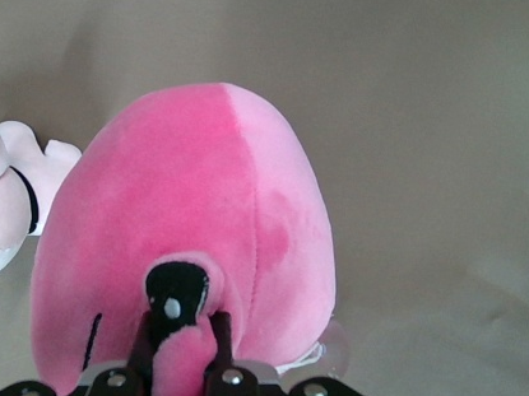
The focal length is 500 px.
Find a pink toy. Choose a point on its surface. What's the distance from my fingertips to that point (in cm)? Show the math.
Where the fingertips would meet: at (185, 338), depth ≈ 16.4 cm
Pink toy: at (194, 187), depth ≈ 17.4 cm
Ahead = object depth - fingertip depth = 17.4 - 16.4 = 1.0 cm
Right of the fingertips ≈ 0.2 cm
Down from the fingertips ≈ -4.9 cm
Straight-line distance = √(ahead² + right² + down²) = √(1.0² + 0.2² + (-4.9)²) = 5.0 cm
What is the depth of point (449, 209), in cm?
56.7
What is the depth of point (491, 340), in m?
0.64
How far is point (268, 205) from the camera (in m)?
0.18
